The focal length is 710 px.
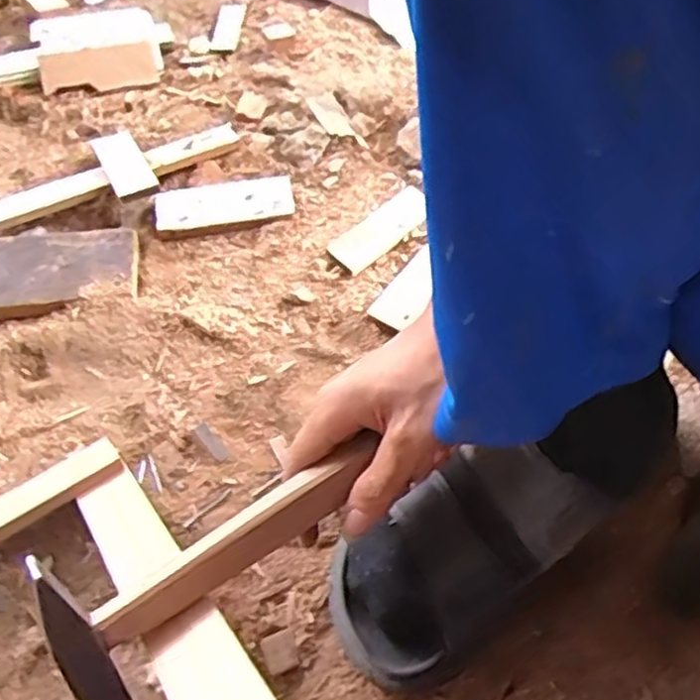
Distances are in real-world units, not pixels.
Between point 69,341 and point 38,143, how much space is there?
0.298 meters

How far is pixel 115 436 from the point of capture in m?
0.532

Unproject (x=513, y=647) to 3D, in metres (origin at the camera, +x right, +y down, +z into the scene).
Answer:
(0.100, 0.180, 0.441)

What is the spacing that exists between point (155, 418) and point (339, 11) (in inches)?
23.85

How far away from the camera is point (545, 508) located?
401mm

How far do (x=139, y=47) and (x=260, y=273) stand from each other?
40.2 cm

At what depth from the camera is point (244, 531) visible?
0.362 m

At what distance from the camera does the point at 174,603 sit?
34.7cm

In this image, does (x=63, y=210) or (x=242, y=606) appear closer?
(x=242, y=606)

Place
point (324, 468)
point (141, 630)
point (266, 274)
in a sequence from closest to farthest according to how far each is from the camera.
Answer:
point (141, 630), point (324, 468), point (266, 274)

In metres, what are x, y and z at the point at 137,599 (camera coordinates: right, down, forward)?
(-0.097, 0.114, 0.339)

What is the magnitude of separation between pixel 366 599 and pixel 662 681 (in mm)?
183

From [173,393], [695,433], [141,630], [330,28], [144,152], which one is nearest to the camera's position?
[141,630]

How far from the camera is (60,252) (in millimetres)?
611

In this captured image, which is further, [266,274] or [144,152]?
[144,152]

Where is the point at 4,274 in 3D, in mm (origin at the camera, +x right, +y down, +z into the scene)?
(-287, -64, 598)

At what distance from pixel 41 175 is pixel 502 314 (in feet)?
1.958

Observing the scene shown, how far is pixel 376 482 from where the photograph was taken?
1.214 ft

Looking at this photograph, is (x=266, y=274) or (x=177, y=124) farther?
(x=177, y=124)

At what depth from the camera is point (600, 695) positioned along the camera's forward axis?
423 mm

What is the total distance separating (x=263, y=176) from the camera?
2.237ft

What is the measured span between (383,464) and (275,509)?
5.9 cm

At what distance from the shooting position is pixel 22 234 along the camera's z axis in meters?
0.631
